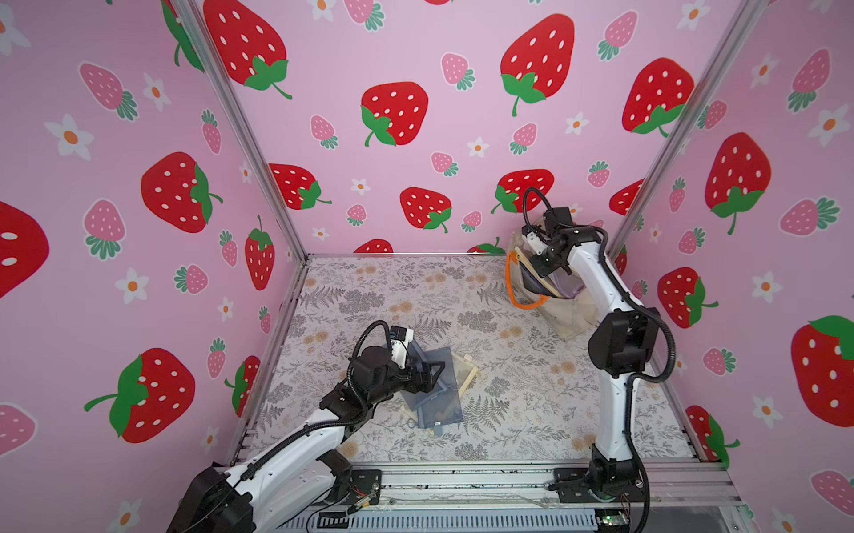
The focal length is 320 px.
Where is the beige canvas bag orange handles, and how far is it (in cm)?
(578, 315), 91.3 cm
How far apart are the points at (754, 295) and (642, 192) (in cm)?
47.9
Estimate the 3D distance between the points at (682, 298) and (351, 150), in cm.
103.3
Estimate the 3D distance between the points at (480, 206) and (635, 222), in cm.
54.1
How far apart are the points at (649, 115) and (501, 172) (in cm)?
41.7
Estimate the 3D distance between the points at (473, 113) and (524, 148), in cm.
18.6
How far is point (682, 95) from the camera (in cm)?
84.9
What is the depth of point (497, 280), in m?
1.167
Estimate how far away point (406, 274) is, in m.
1.183
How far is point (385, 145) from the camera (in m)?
0.950
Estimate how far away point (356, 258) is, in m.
1.242
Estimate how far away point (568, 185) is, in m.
1.056
